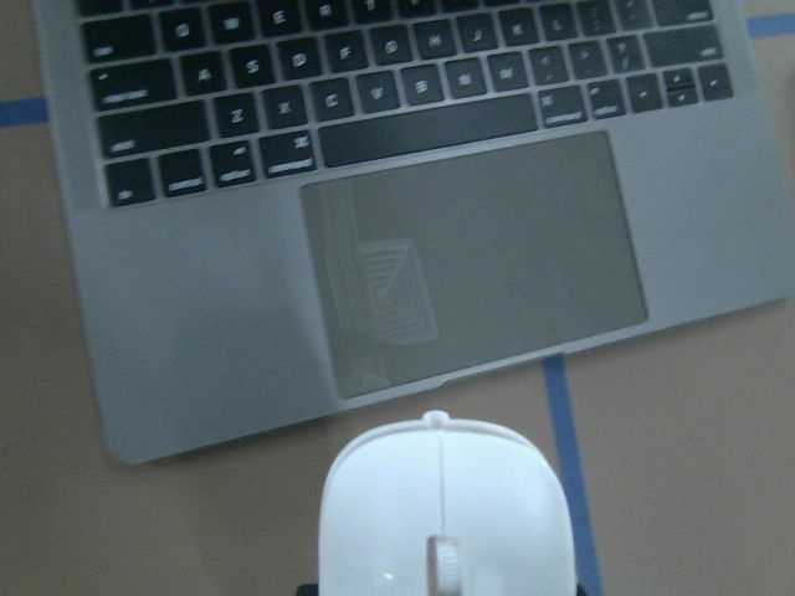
### Assess: is the trackpad too wide for a finger spread of 10 cm? Return JSON.
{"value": false}

### In screen terms, is the mouse up or down from the trackpad? Return JSON.
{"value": "down"}

### Tell me whether the trackpad has to head closer to the camera or farther from the camera to reach the mouse. Return JSON.
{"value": "closer"}

